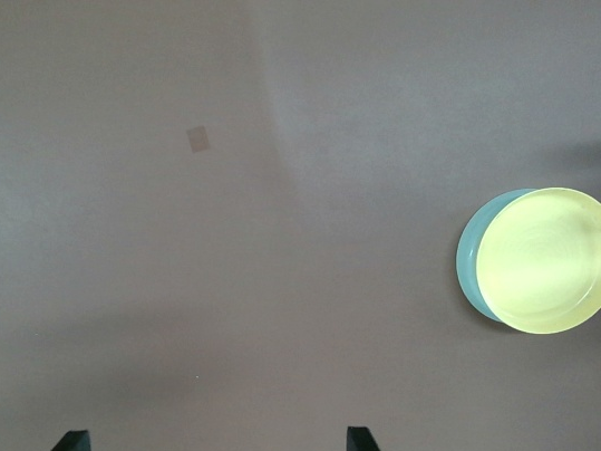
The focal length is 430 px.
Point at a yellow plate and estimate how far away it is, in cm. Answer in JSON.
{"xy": [540, 248], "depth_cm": 55.9}
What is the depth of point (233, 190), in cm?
56.4
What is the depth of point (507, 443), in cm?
61.1
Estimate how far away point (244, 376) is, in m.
0.599
